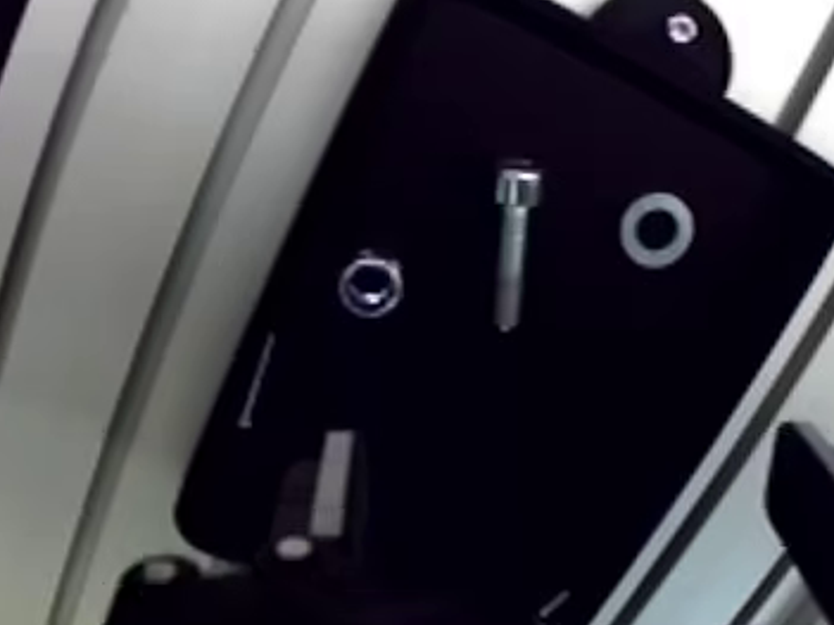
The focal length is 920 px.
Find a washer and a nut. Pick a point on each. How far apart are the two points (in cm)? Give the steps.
Washer: pixel (656, 229), depth ≈ 26.7 cm
Nut: pixel (369, 283), depth ≈ 26.6 cm
Offset across the image ≈ 8.8 cm
Depth offset = 26.7 − 26.6 = 0.1 cm
Straight-line distance = √(offset across the image² + depth offset²) = √(8.8² + 0.1²) = 8.8 cm
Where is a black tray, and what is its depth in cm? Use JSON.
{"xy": [647, 376], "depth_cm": 28.5}
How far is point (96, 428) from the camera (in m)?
0.291
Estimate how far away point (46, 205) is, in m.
0.266
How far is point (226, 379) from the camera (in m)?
0.277
